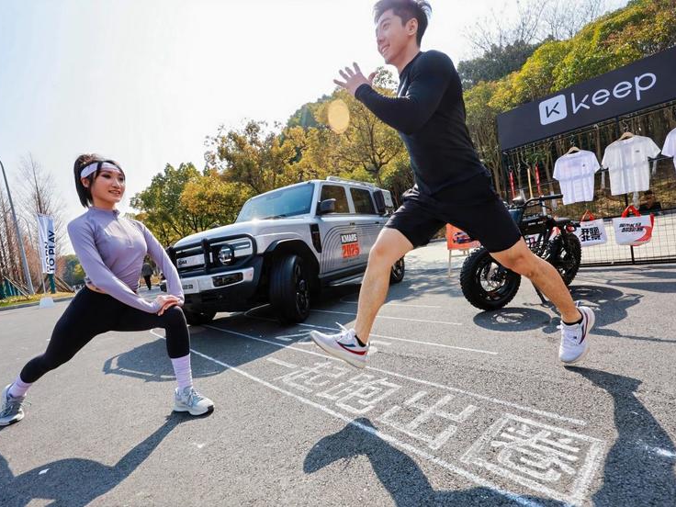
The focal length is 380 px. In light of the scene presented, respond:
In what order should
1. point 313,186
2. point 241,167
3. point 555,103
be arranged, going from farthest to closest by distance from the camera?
point 241,167
point 555,103
point 313,186

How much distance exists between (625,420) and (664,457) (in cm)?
31

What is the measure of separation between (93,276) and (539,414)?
261cm

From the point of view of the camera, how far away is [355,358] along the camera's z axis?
7.62ft

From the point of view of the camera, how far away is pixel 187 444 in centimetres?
216

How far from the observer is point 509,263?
92.6 inches

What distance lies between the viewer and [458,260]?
1016 centimetres

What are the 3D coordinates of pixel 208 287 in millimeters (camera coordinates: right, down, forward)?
(-1496, 398, 4477)

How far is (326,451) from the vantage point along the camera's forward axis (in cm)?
188

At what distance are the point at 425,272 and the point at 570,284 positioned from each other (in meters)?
3.67

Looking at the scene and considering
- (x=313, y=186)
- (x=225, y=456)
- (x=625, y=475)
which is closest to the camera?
(x=625, y=475)

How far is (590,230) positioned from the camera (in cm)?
555

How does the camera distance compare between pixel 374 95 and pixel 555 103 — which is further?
pixel 555 103

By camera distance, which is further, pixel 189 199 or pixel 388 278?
pixel 189 199

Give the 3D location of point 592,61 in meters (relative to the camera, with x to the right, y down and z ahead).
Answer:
(12.33, -9.30, 17.95)

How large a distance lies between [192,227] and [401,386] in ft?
136

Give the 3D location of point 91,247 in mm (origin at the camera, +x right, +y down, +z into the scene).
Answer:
(-1468, -36, 2341)

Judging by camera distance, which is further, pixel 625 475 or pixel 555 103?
pixel 555 103

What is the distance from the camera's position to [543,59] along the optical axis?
73.1 feet

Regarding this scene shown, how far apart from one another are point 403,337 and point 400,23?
105 inches

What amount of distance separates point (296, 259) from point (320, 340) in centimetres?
257

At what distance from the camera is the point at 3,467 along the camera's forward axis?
7.20ft

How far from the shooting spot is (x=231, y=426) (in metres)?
2.30
